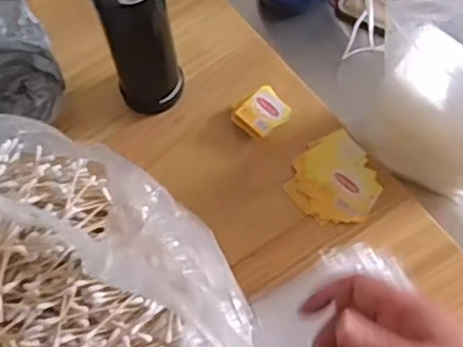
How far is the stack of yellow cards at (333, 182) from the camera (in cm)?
64.8
